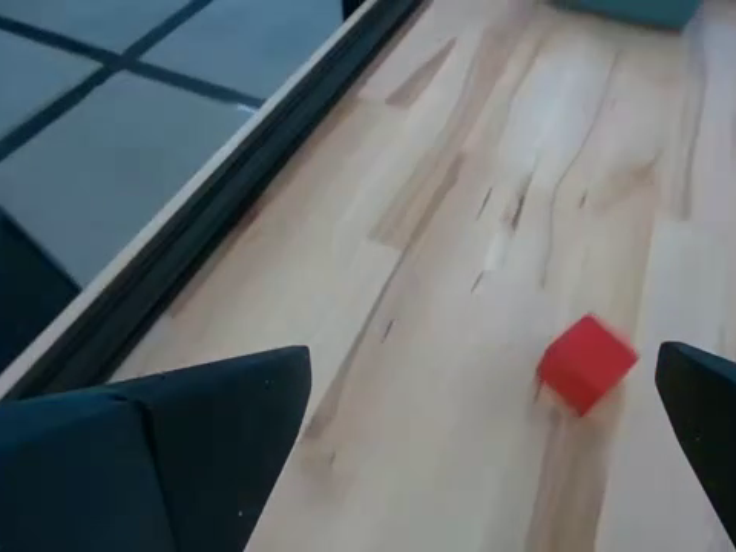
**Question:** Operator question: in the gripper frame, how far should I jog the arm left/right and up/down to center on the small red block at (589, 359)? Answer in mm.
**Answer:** right: 57 and down: 53

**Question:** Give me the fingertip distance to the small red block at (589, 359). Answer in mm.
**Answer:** 127

